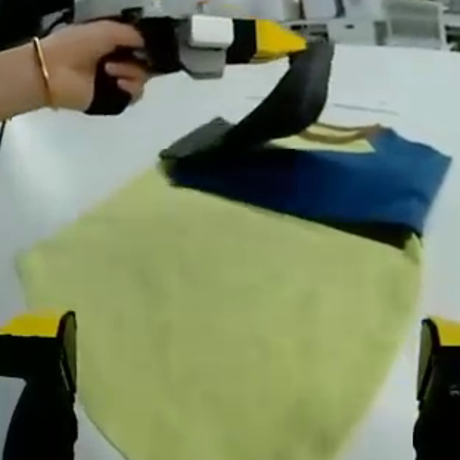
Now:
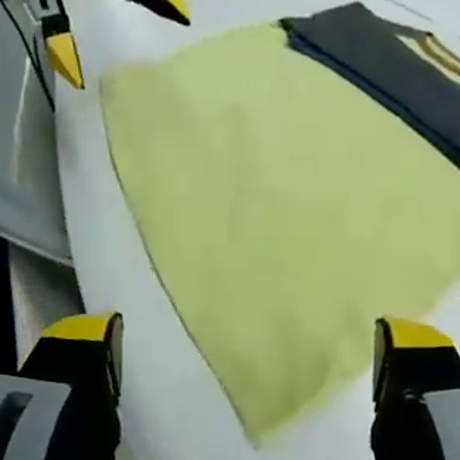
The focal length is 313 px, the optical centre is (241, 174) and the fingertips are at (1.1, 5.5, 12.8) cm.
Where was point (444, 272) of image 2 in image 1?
[377, 338]
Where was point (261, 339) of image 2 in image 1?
out of view
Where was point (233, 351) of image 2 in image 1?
out of view
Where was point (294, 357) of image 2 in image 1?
out of view
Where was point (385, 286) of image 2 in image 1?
[320, 379]
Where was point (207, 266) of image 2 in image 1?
[144, 415]
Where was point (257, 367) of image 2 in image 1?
out of view
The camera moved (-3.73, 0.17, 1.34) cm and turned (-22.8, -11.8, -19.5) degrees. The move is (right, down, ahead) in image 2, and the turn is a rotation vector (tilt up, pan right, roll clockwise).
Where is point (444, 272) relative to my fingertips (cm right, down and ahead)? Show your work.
Same point in image 1: (377, 338)
Lens distortion: too large to triangulate
Depth by eye ≈ 16.1 cm
Right of the camera ≈ 12.8 cm
Down from the camera ≈ 6.1 cm
From the fingertips = (right, down, depth) − fingertips = (12.8, 6.1, 16.1) − (1.1, 5.5, 12.8) = (11.7, 0.6, 3.3) cm
Would closing now pinch that exact spot? no
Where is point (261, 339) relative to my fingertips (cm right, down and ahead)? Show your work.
Same point in image 1: out of view, so can't triangulate
Depth by eye ≈ 14.9 cm
Right of the camera ≈ 1.1 cm
Down from the camera ≈ 8.7 cm
From the fingertips = (right, down, depth) − fingertips = (1.1, 8.7, 14.9) − (1.1, 5.5, 12.8) = (0.0, 3.2, 2.1) cm
Would closing now pinch that exact spot? no
